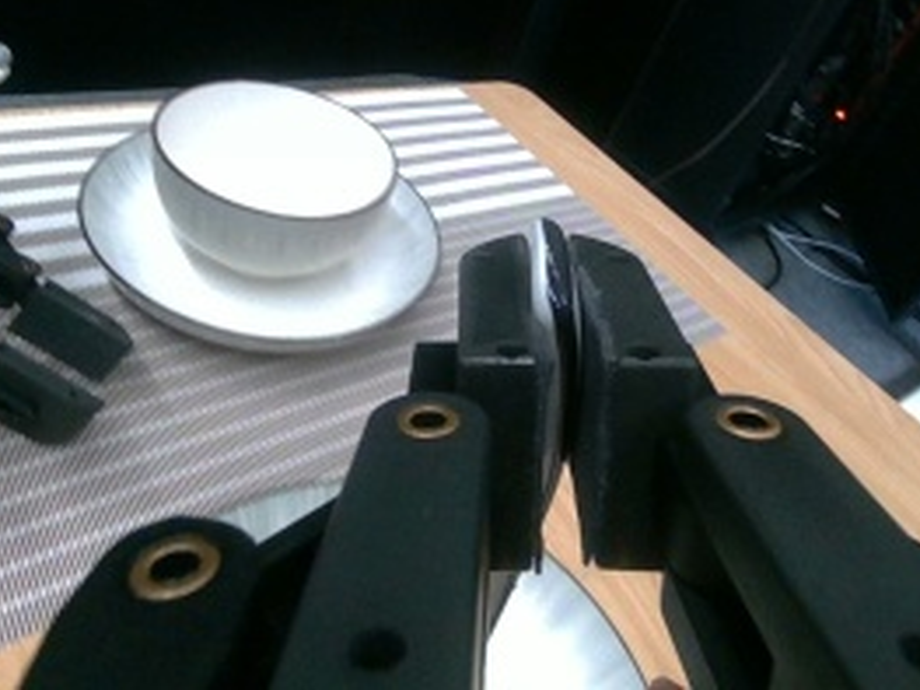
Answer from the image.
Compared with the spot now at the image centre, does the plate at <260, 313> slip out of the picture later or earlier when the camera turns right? earlier
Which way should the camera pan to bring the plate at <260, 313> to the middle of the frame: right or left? left
